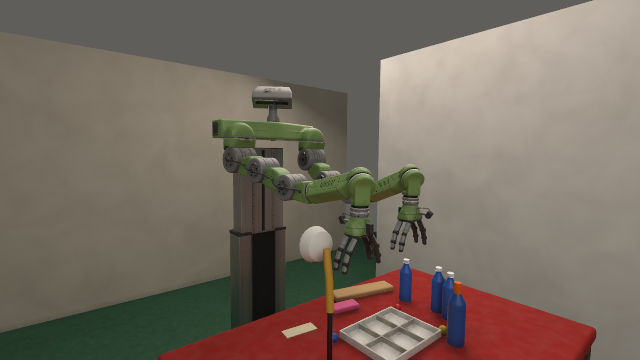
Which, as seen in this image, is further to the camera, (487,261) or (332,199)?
(487,261)

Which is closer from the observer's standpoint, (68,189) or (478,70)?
(478,70)

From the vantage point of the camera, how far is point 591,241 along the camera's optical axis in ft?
6.637

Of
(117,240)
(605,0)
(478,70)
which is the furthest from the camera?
(117,240)

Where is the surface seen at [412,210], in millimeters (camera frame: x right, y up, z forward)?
(335, -111, 1164)

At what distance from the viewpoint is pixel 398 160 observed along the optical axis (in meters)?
3.129

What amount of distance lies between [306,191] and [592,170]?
77.86 inches

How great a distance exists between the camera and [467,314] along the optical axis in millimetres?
1270

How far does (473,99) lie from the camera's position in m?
2.548

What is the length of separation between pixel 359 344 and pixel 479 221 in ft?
6.290

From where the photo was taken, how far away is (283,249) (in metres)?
1.745

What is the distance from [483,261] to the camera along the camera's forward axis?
254.4cm

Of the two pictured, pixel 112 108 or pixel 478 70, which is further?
pixel 112 108

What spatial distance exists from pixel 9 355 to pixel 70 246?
2.703 ft

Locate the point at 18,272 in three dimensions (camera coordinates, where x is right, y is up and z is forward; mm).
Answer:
(-2371, -727, 2524)

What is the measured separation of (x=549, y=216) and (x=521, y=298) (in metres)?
0.643

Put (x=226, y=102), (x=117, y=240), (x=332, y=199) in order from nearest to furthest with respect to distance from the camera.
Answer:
(x=332, y=199) < (x=117, y=240) < (x=226, y=102)

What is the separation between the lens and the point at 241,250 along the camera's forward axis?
1585 millimetres

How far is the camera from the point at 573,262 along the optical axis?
6.886 feet

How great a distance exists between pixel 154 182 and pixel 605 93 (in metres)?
3.565

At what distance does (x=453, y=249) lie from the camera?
2.734 m

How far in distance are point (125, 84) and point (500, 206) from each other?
3.329 metres

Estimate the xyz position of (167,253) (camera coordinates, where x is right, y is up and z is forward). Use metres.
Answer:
(-1.531, -0.738, 3.222)
